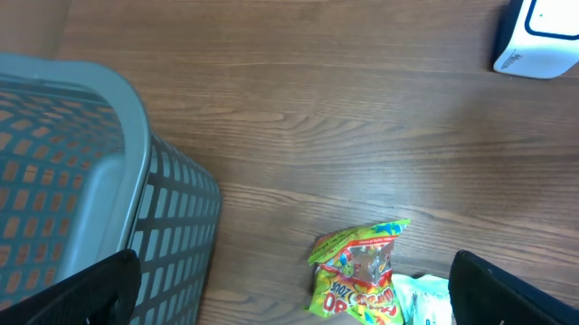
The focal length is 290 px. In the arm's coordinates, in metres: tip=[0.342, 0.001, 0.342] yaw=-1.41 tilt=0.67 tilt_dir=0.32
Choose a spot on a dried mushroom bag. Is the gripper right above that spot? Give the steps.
Dried mushroom bag: pixel (350, 254)
Where the gripper would land: (318, 233)
Gap right in the picture ≈ 0.044 m
Gap up in the picture ≈ -0.024 m
Picture right, in the arm's axes = (cos(yaw), sin(yaw)) = (cos(-1.41), sin(-1.41)) = (0.160, -0.987)
Picture up, in the arm's axes = (-sin(yaw), cos(yaw)) = (0.987, 0.160)
Move = gap right × picture right + gap up × picture up = 0.044 × (0.160, -0.987) + (-0.024) × (0.987, 0.160) = (-0.017, -0.047) m
Goal = tip + move = (0.342, 0.001) + (-0.017, -0.047) = (0.325, -0.046) m
Length of the move = √((-0.017)² + (-0.047)²) = 0.050 m
Lined up (within 0.02 m)? 0.050 ≥ 0.02, so no
